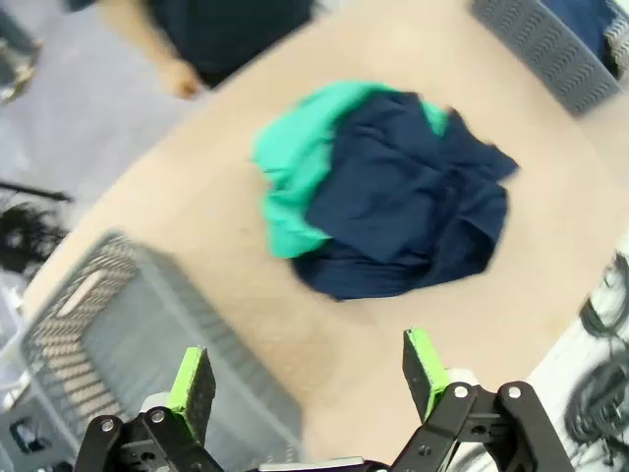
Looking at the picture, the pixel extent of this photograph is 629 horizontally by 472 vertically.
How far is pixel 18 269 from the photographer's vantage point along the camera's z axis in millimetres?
1344

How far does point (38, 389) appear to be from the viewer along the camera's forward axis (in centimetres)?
29.6

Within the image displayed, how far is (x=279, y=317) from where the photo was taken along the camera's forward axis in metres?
0.422

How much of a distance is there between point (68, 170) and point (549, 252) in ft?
6.009

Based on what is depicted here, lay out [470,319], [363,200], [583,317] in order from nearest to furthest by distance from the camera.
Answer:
[363,200], [470,319], [583,317]

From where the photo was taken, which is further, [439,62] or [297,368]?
[439,62]

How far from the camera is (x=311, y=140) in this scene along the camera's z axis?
33.7 cm

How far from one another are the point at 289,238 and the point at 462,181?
21.6cm

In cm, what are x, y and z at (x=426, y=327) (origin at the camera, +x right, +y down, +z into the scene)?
(13.8, 10.9, 41.4)

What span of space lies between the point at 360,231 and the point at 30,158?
1935 millimetres

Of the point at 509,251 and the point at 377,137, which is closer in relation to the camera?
the point at 377,137

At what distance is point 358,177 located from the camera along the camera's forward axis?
13.92 inches

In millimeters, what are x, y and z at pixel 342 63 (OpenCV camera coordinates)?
(41, -253, 467)

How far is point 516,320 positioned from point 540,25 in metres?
0.421

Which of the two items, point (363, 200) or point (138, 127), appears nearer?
point (363, 200)

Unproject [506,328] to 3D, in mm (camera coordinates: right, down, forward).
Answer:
(253, 117, 409)

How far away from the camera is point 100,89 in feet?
4.760

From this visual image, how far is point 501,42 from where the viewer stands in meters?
0.465

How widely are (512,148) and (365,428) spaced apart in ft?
1.403

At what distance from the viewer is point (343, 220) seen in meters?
0.350

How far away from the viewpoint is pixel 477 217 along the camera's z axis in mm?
371

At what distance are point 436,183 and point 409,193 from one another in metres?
0.043

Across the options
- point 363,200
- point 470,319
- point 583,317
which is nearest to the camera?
point 363,200
